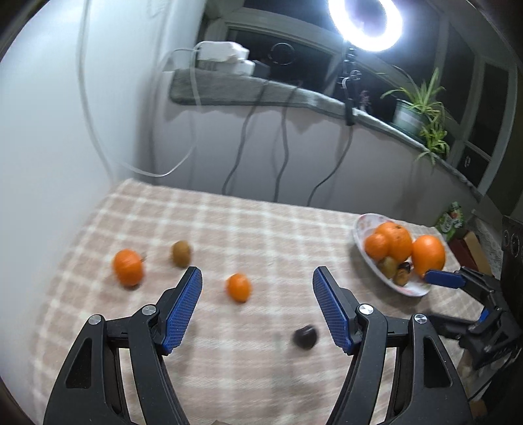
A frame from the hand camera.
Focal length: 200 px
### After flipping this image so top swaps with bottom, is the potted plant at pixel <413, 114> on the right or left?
right

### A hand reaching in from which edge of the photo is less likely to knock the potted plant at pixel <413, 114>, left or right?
left

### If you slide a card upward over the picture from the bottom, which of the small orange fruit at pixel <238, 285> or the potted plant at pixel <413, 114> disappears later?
the potted plant

